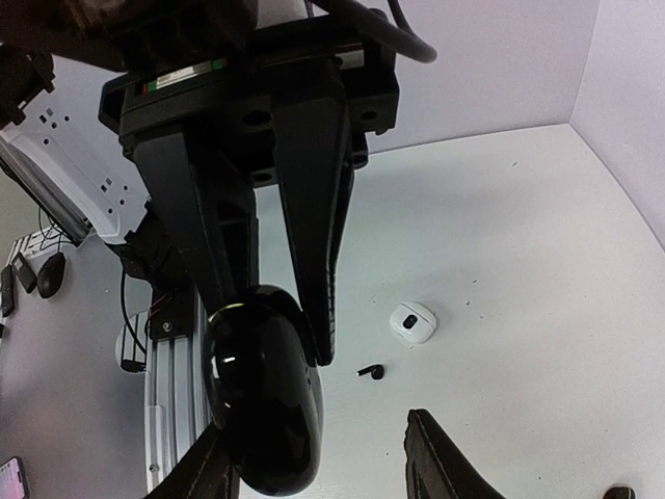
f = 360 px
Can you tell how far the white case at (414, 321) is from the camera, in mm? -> Somewhere near 413 millimetres.
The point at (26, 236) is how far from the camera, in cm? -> 68.7 centimetres or so.
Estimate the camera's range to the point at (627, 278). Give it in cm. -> I'd estimate 40.1 centimetres.
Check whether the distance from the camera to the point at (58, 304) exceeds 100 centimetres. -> no
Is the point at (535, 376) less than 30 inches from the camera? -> yes
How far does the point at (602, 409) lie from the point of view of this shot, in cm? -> It's 31.7 centimetres away.
